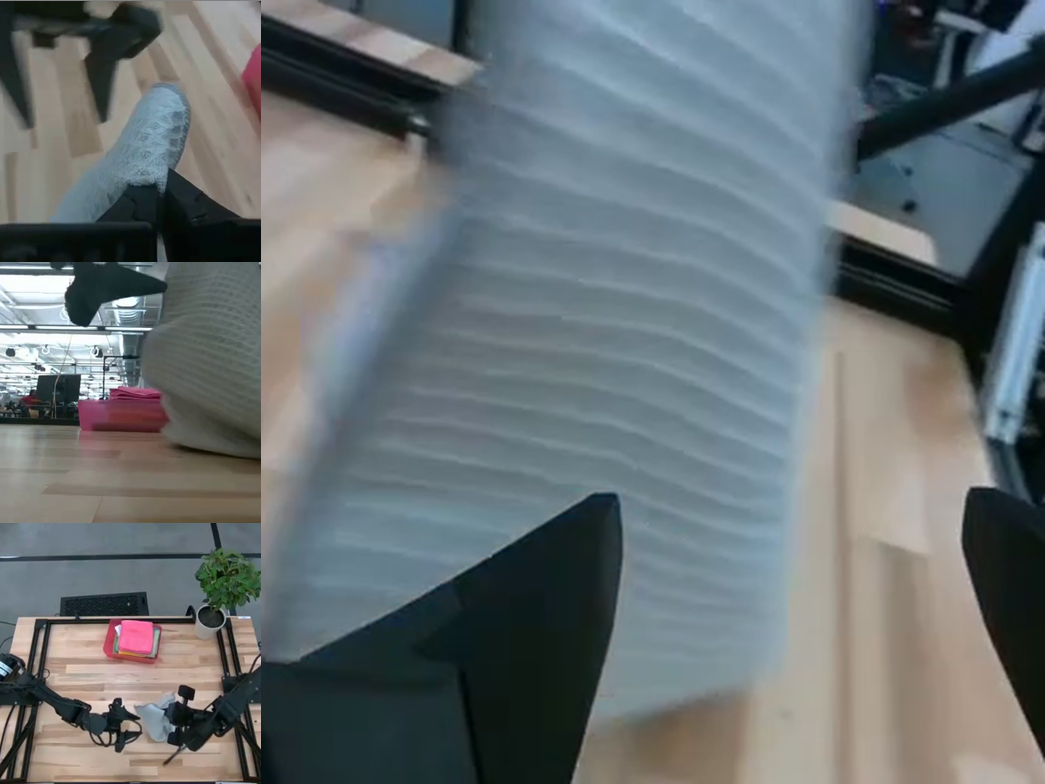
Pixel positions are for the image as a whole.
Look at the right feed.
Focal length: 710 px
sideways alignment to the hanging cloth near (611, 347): Left 3.3 centimeters
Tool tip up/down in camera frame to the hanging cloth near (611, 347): Up
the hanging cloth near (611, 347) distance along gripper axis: 3.7 centimeters
